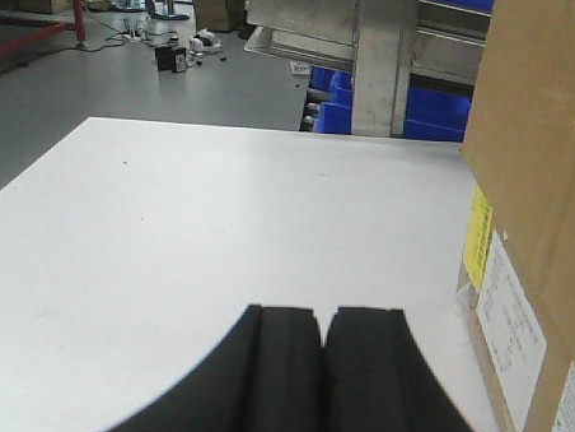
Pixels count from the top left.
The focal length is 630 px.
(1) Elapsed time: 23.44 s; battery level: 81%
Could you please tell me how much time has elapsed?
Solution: The elapsed time is 23.44 s.
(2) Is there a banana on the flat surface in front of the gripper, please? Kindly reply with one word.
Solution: No
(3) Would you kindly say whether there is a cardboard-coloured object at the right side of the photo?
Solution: Yes, there is
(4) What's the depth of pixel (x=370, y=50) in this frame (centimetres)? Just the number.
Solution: 72.5
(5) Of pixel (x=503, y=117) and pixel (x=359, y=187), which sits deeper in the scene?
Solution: pixel (x=359, y=187)
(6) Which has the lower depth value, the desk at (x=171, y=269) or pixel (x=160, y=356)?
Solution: pixel (x=160, y=356)
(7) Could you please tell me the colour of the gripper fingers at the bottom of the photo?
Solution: Black
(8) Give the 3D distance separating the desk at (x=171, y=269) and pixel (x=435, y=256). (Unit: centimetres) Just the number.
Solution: 21.2
